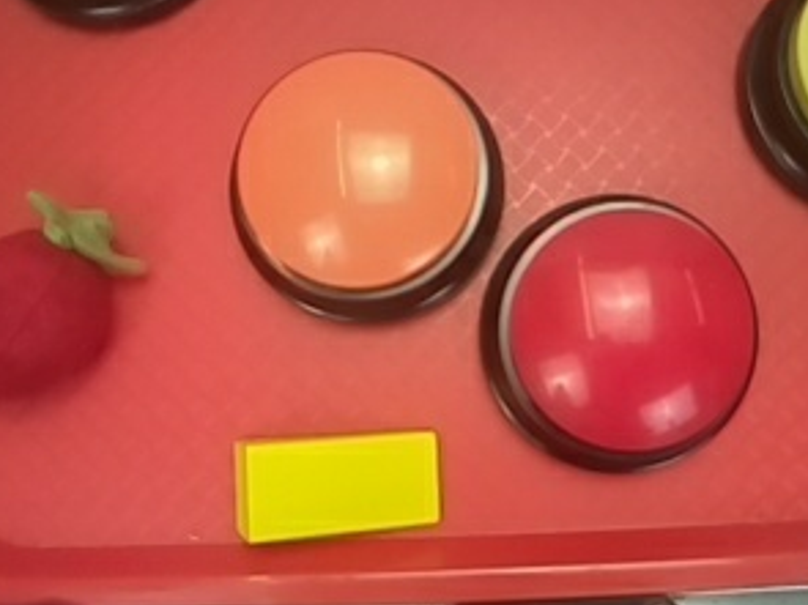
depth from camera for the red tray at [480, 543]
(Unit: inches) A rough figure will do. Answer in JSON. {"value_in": 11}
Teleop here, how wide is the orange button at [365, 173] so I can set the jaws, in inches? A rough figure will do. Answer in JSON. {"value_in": 3}
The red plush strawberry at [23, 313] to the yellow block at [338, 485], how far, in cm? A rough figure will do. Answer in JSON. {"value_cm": 11}
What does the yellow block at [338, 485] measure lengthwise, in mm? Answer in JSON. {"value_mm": 63}
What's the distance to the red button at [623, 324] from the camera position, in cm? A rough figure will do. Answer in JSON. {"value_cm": 27}
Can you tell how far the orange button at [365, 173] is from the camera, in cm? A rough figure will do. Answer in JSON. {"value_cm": 26}
